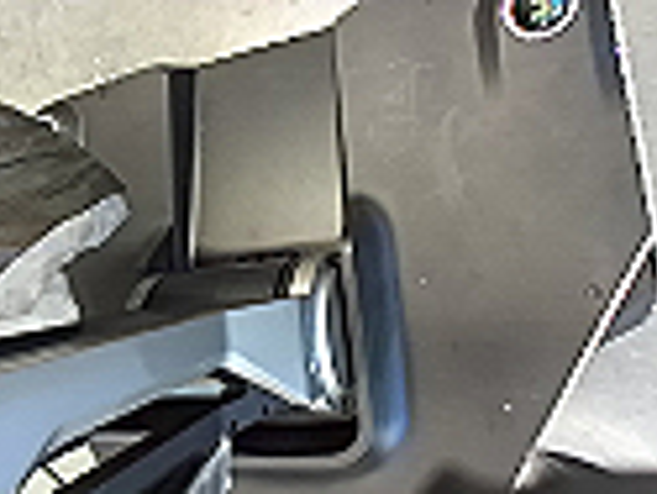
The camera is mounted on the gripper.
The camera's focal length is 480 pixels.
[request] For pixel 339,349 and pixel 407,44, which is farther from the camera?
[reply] pixel 407,44
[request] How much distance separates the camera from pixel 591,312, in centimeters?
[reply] 35
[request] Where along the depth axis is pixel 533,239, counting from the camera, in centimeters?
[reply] 38
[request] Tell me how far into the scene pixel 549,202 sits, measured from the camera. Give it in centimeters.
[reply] 38
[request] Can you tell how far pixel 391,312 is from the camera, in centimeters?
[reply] 38
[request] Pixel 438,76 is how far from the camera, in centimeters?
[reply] 41
